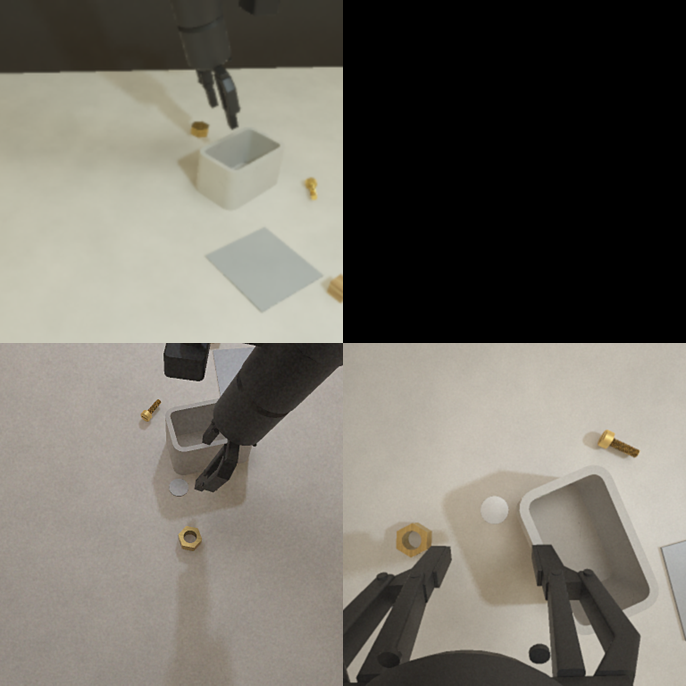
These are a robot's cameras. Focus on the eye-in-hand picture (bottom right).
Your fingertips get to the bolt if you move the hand 4.3 in right, 2.4 in up and 3.4 in forward.
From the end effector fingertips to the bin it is 4.3 in.
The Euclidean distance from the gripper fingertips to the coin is 2.9 in.
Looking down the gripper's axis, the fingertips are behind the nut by 2.3 in.
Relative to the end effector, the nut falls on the left.
